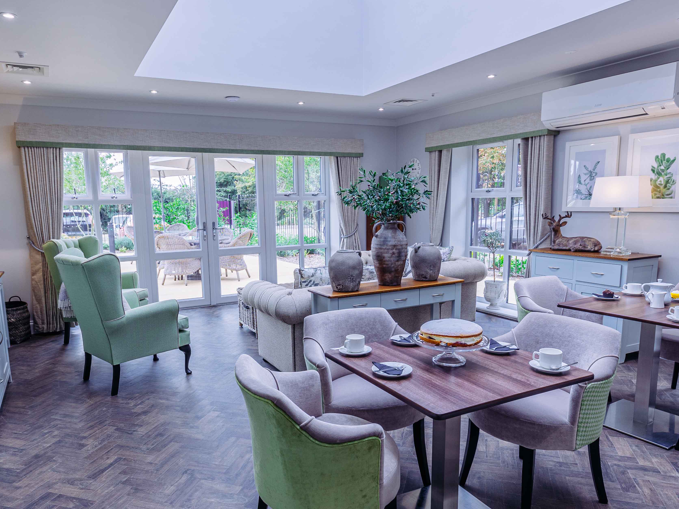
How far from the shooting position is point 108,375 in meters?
4.19

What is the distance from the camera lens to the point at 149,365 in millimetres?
4498

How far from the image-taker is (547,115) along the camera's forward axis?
543cm

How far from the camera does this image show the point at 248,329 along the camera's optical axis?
563 cm

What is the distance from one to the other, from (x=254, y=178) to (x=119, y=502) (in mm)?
5427

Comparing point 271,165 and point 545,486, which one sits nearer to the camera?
point 545,486

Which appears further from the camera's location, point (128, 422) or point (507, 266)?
point (507, 266)

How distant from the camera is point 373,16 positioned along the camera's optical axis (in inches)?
215

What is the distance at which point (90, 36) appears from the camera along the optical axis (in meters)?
3.76

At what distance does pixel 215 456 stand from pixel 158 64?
3771mm

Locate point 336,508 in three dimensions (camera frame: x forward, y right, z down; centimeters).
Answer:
(167, -1, 88)

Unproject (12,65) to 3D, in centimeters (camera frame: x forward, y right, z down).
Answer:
(449, -291, -166)

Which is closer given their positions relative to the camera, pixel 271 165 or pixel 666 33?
pixel 666 33

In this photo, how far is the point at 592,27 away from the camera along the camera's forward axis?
3.76m

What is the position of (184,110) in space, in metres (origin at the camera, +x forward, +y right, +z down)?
(6.55, -2.01, -1.84)

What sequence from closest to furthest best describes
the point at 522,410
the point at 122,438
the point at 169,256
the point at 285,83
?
the point at 522,410, the point at 122,438, the point at 285,83, the point at 169,256

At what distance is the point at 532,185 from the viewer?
5866 mm

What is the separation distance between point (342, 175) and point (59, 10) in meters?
4.82

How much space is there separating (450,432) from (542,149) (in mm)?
4557

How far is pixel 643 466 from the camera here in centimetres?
273

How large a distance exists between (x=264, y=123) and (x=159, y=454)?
17.1 feet

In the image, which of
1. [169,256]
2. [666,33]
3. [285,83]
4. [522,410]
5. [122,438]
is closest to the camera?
[522,410]

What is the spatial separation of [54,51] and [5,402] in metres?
2.78
